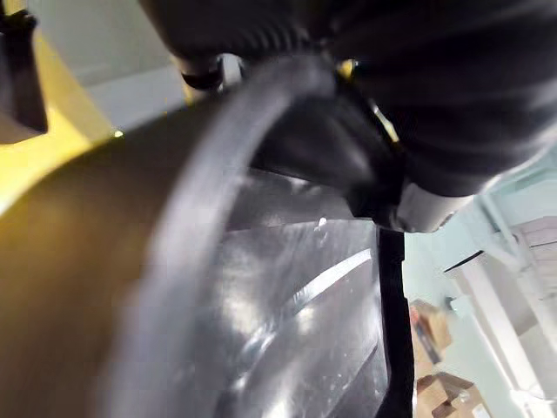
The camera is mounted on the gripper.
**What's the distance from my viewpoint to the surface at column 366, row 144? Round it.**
That's 8 cm.

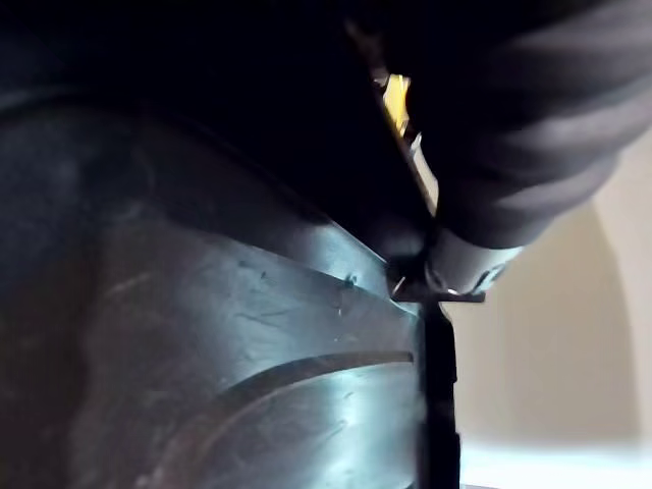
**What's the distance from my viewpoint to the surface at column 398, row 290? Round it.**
That's 13 cm.

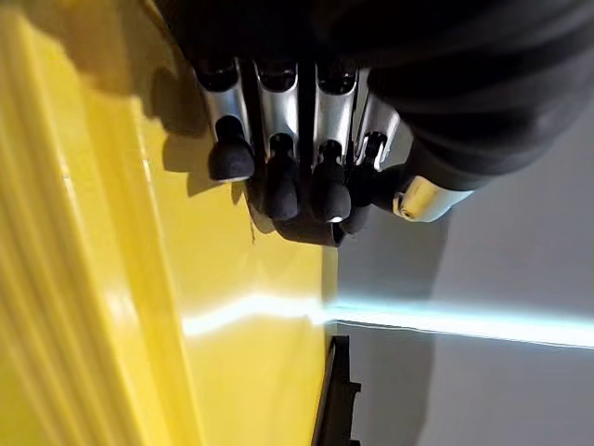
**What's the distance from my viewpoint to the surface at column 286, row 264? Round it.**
That's 22 cm.

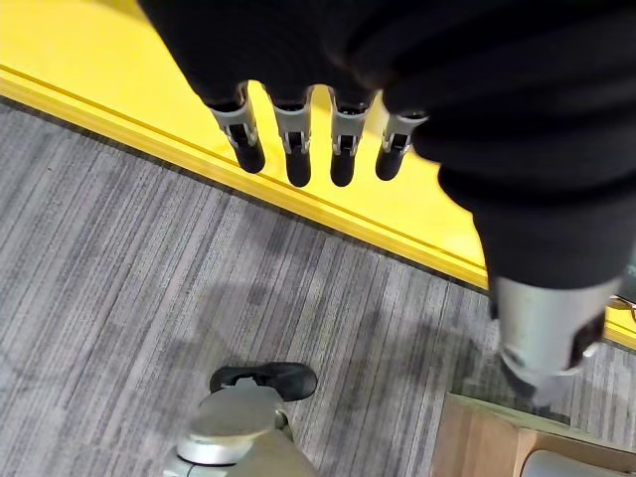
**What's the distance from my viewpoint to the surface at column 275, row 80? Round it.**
That's 8 cm.

